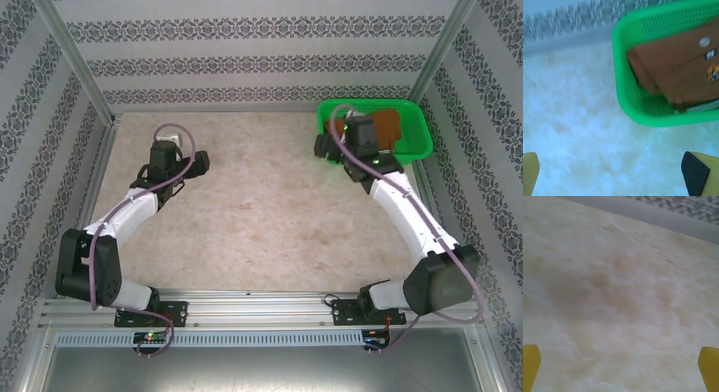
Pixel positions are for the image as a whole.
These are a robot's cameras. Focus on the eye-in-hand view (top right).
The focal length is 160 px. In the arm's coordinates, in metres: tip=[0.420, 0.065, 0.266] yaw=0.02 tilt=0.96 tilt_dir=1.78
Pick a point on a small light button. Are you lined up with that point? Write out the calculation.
Small light button: at (704, 41)
Spot straight below the gripper: (644, 176)
Gap right in the image ≈ 0.128 m
Gap up in the image ≈ 0.197 m
Image right, in the arm's axes = (cos(yaw), sin(yaw)) = (cos(0.02), sin(0.02)) = (1.000, 0.020)
Image up, in the arm's axes = (-sin(yaw), cos(yaw)) = (-0.020, 1.000)
Move = gap right × image right + gap up × image up = 0.128 × (1.000, 0.020) + 0.197 × (-0.020, 1.000) = (0.124, 0.200) m
Target = tip + move = (0.420, 0.065) + (0.124, 0.200) = (0.544, 0.265) m
Distance to move = √(0.124² + 0.200²) = 0.235 m
Lined up (within 0.02 m)? 0.235 ≥ 0.02, so no
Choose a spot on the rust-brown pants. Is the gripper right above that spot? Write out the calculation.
Rust-brown pants: at (676, 69)
Spot straight below the gripper: (644, 176)
Gap right in the image ≈ 0.077 m
Gap up in the image ≈ 0.161 m
Image right, in the arm's axes = (cos(yaw), sin(yaw)) = (cos(0.02), sin(0.02)) = (1.000, 0.020)
Image up, in the arm's axes = (-sin(yaw), cos(yaw)) = (-0.020, 1.000)
Move = gap right × image right + gap up × image up = 0.077 × (1.000, 0.020) + 0.161 × (-0.020, 1.000) = (0.074, 0.163) m
Target = tip + move = (0.420, 0.065) + (0.074, 0.163) = (0.494, 0.228) m
Distance to move = √(0.074² + 0.163²) = 0.179 m
Lined up (within 0.02 m)? 0.179 ≥ 0.02, so no
